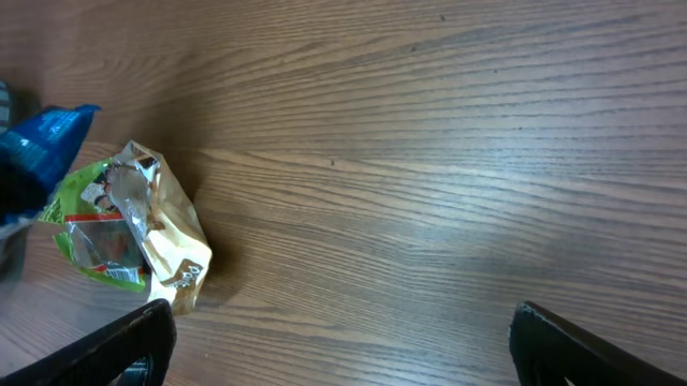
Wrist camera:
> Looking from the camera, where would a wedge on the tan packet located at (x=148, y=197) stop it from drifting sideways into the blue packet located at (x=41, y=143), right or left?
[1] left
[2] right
1
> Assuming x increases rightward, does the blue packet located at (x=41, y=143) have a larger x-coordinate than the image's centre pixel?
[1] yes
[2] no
2
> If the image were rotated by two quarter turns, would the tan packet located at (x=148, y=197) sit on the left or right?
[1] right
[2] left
1
